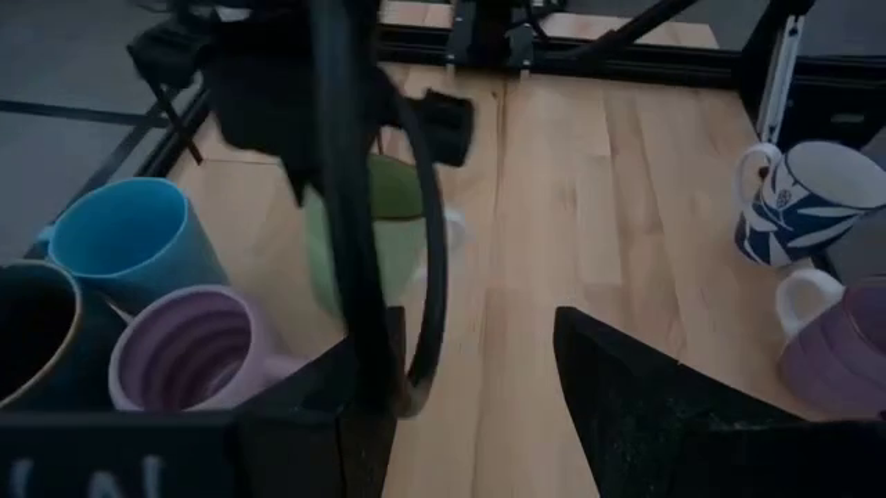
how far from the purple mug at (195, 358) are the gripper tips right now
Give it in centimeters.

24.8 cm.

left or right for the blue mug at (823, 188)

Right for the blue mug at (823, 188).

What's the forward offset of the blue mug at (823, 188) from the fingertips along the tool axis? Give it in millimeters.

284 mm or so.

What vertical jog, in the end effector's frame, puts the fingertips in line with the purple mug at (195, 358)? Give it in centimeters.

It's 10.5 cm down.

